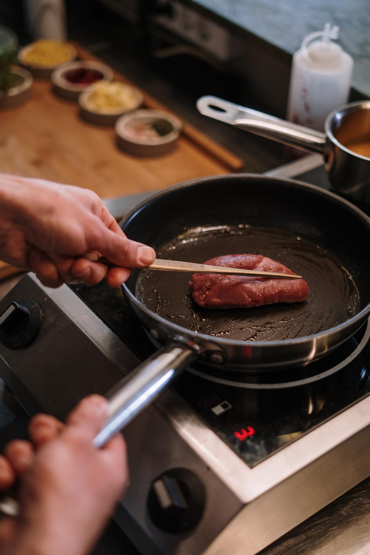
**Does the white squeeze bottle located at column 318, row 79 surpass 0.16 m in width?**
no

**Longest visible extent of the raw meat fillet located at column 245, row 286?**
I'd say 0.121 m.

**Quick one: is the bowl of chopped garlic located at column 108, row 101 under 0.057 m wide?**
no

**How wide must the gripper open to fit around the bowl with chopped herbs located at column 147, row 132?**
It measures about 0.100 m.

